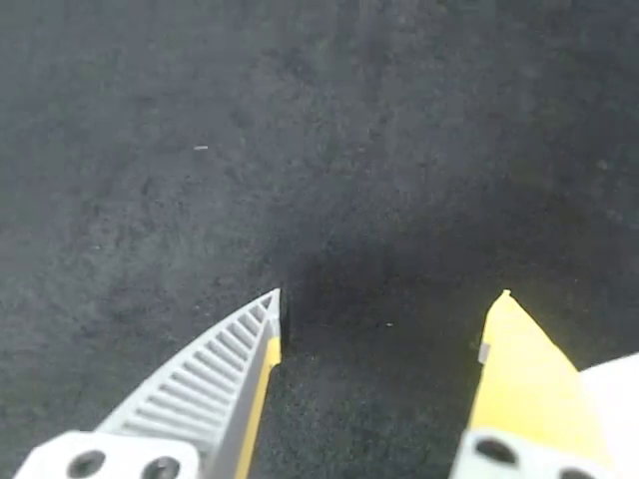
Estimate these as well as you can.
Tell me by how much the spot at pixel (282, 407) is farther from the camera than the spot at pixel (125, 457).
70 mm

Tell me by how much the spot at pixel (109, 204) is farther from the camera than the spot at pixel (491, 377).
41 mm

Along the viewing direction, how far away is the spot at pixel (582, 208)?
129 mm

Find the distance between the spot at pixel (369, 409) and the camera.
140 mm

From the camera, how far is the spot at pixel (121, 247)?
129 mm

